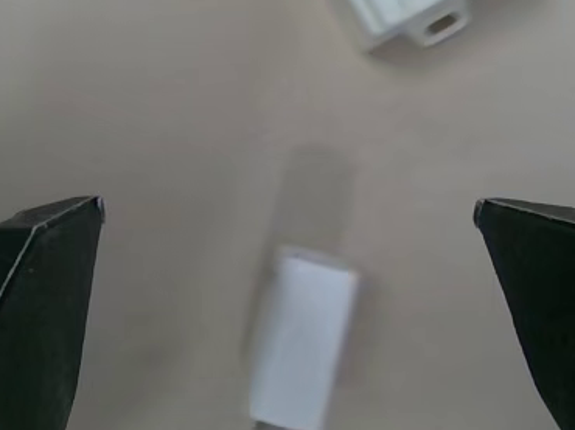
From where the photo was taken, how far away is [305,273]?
0.183 meters

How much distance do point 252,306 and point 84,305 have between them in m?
0.121

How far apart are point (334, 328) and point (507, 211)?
0.096 metres

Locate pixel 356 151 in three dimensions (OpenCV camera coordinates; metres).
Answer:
(0.024, -0.023, 0.219)

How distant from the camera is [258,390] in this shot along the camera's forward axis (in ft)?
0.612

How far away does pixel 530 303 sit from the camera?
0.093 metres

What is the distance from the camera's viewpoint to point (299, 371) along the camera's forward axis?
0.185 metres

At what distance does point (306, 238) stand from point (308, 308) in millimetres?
38

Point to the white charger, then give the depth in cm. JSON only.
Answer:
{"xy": [305, 342], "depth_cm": 18.5}

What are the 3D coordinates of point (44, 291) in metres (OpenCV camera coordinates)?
(-0.030, 0.009, 0.074)

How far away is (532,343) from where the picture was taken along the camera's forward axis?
9.3 cm

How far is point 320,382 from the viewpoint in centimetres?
18.6

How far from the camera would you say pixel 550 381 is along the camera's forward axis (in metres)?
0.089

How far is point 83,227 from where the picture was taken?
9.4 centimetres

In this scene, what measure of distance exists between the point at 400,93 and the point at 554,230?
5.50 inches

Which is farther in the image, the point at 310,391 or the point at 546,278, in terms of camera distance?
the point at 310,391
